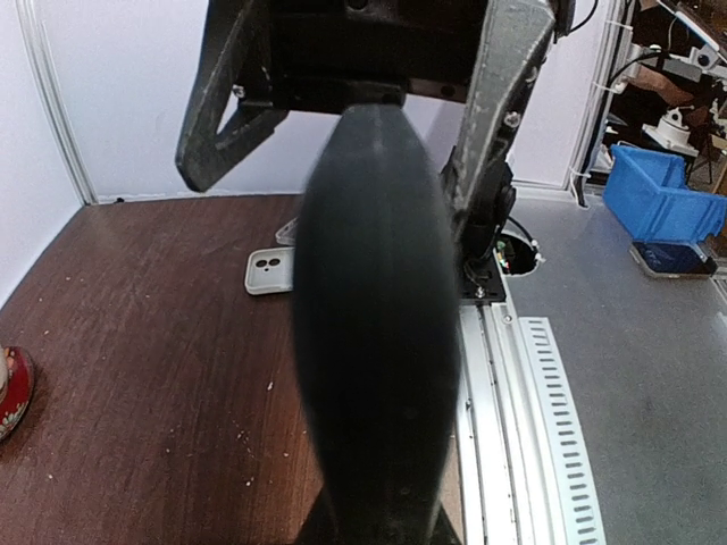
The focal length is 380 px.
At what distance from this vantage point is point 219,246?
1.731ft

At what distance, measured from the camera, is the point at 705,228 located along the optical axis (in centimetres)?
52.9

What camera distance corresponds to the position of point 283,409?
0.351m

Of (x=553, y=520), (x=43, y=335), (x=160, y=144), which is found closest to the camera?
(x=553, y=520)

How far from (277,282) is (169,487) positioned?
0.275m

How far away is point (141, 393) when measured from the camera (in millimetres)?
351

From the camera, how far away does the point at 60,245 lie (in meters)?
0.543

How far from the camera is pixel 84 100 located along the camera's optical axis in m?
0.544

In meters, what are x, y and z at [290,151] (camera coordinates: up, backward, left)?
(0.228, -0.620, 0.143)

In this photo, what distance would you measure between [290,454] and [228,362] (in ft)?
0.415

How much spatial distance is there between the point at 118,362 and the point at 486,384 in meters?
0.416

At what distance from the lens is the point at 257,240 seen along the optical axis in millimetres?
539

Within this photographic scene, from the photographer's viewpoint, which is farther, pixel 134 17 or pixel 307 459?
pixel 134 17

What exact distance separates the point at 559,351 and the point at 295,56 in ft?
1.298

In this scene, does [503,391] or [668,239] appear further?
[668,239]

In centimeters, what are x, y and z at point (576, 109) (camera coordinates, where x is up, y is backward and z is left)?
(30.4, -55.4, -35.2)

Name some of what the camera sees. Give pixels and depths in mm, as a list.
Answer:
- metal rail (511, 375): 376 mm

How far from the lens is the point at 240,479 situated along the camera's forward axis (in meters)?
0.296
